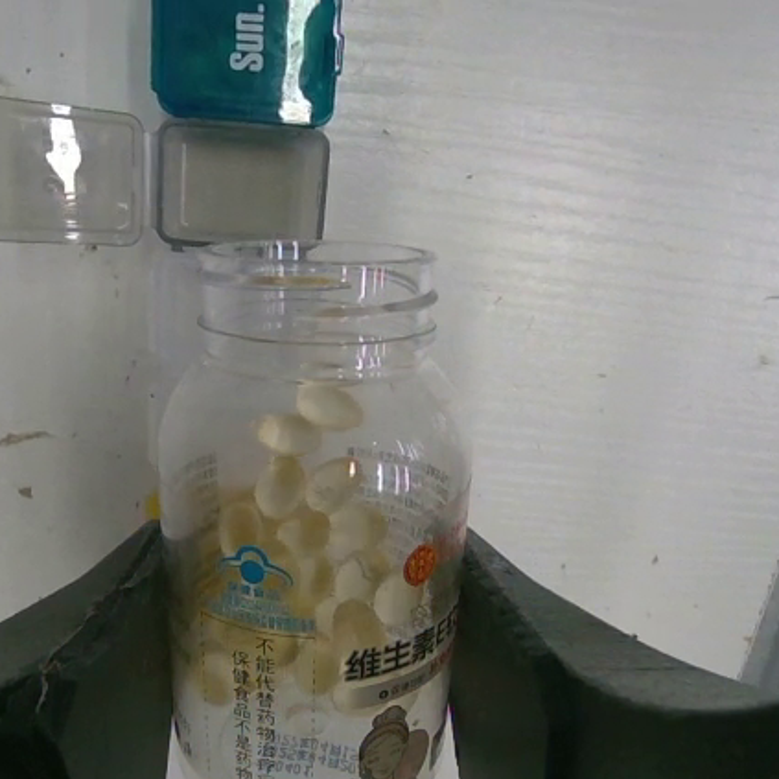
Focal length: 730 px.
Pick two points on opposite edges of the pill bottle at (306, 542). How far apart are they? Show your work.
Actual size: about 4.6 cm
Endpoints: (166, 542), (463, 542)
Size in the image = 463 - 166 = 297 px
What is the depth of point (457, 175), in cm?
18.4
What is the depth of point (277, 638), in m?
0.102
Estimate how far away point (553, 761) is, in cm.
7.3
